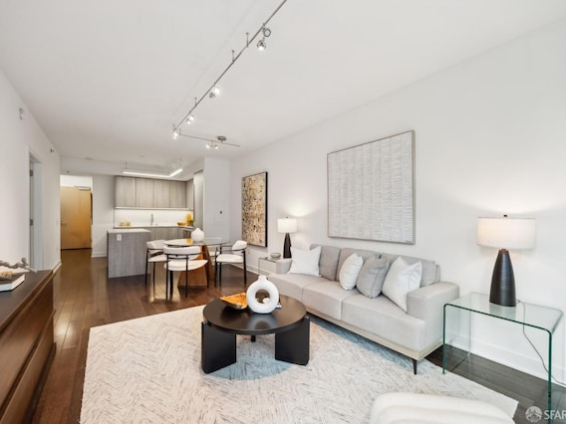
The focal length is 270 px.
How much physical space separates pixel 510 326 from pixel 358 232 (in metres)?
1.69

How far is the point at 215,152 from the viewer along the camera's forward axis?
19.9ft

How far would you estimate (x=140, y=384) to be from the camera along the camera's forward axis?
2.00 metres

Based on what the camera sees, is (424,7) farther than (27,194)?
No

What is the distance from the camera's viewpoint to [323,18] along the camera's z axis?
202 centimetres

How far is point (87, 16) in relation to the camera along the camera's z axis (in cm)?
193

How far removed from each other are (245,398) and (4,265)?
76.6 inches

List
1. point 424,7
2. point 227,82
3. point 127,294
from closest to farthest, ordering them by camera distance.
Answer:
point 424,7
point 227,82
point 127,294

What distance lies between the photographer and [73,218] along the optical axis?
9.05m

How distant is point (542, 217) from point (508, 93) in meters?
1.08

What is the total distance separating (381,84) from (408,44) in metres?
0.67

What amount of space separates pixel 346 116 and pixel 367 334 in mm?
2756

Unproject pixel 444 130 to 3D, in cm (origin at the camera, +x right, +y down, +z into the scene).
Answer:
(163, -82, 279)

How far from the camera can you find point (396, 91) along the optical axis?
10.4ft

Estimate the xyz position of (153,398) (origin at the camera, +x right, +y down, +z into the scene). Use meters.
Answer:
(-0.90, 1.30, 1.86)

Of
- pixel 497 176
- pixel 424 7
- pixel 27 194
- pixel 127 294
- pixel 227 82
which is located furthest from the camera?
pixel 127 294

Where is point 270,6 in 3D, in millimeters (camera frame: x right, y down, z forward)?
(-90, -1439, 1893)

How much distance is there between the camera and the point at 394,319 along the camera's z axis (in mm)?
2362

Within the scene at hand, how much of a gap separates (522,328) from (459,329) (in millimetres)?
465

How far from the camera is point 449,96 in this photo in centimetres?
274

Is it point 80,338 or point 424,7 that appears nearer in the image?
point 424,7

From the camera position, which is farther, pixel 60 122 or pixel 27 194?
pixel 60 122

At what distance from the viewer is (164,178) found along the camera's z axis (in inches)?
340
